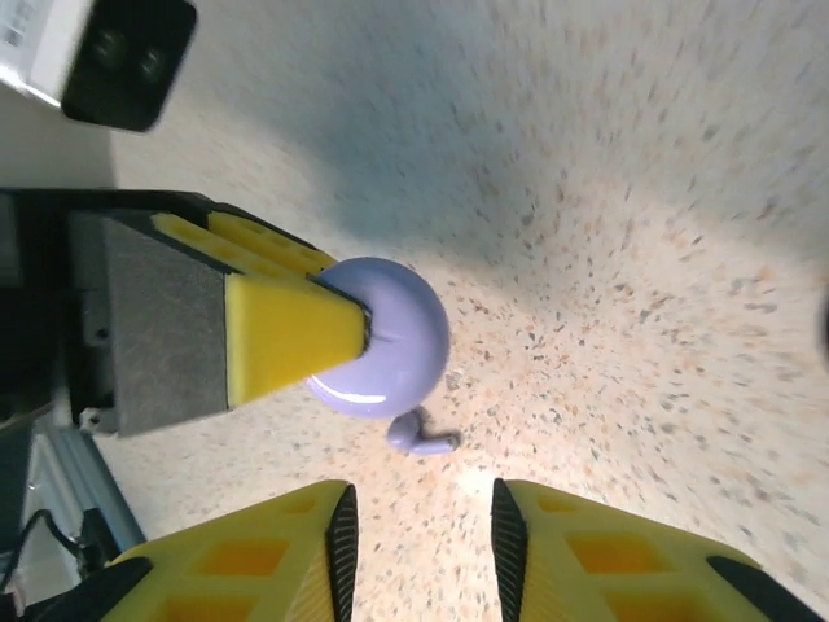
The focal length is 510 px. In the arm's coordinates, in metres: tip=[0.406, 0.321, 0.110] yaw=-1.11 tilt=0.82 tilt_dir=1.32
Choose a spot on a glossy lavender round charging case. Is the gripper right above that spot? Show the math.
Glossy lavender round charging case: at (382, 337)
Going straight down, the gripper lands at: (610, 426)
Gap right in the image ≈ -0.039 m
Gap up in the image ≈ 0.031 m
Image right, in the arm's axes = (cos(yaw), sin(yaw)) = (cos(-1.11), sin(-1.11)) = (0.445, -0.896)
Image up, in the arm's axes = (-sin(yaw), cos(yaw)) = (0.896, 0.445)
Move = gap right × image right + gap up × image up = -0.039 × (0.445, -0.896) + 0.031 × (0.896, 0.445) = (0.010, 0.049) m
New position = tip + move = (0.406, 0.321) + (0.010, 0.049) = (0.416, 0.370) m
Length of the move = √(0.010² + 0.049²) = 0.050 m
Lined up (within 0.02 m)? 0.050 ≥ 0.02, so no
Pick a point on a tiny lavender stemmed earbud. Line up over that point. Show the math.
Tiny lavender stemmed earbud: at (420, 437)
Going straight down, the gripper lands at: (610, 426)
Gap right in the image ≈ -0.082 m
Gap up in the image ≈ -0.013 m
Image right, in the arm's axes = (cos(yaw), sin(yaw)) = (cos(-1.11), sin(-1.11)) = (0.445, -0.896)
Image up, in the arm's axes = (-sin(yaw), cos(yaw)) = (0.896, 0.445)
Move = gap right × image right + gap up × image up = -0.082 × (0.445, -0.896) + (-0.013) × (0.896, 0.445) = (-0.048, 0.068) m
New position = tip + move = (0.406, 0.321) + (-0.048, 0.068) = (0.358, 0.389) m
Length of the move = √((-0.048)² + 0.068²) = 0.083 m
Lined up before moving (within 0.02 m)? 0.083 ≥ 0.02, so no
